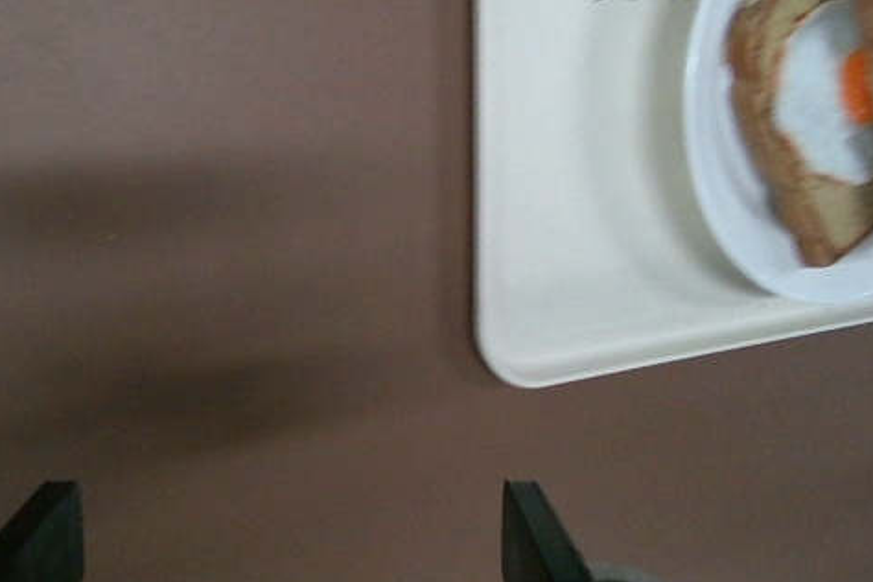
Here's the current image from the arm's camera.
Say the depth of the egg slice at [822, 100]. A rough figure will do. Answer in a sentence.

I'd estimate 34 cm.

My fingers vs the egg slice at [822, 100]: how far apart, left to right? A rough figure will do. Tell me briefly.

Just about 24 cm right.

State the up/down offset of the egg slice at [822, 100] from the gripper's pointing line in the gripper frame. A rough figure will do. Tell me briefly.

Estimate: 11 cm up.

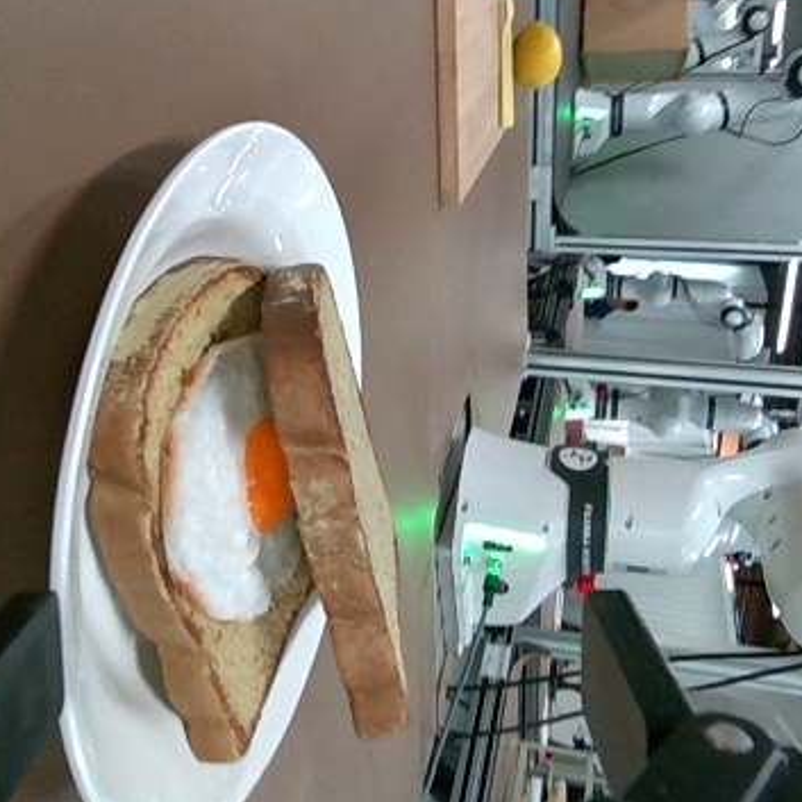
Say the depth of the egg slice at [228, 521]. A rough figure will do. Answer in a sentence.

I'd estimate 26 cm.

My fingers vs the egg slice at [228, 521]: how far apart, left to right? A rough figure will do. Tell me briefly.

Just about 4 cm left.

State the up/down offset of the plate at [253, 198] from the gripper's pointing line in the gripper frame. A rough figure will do. Tell me briefly.

Estimate: 8 cm up.

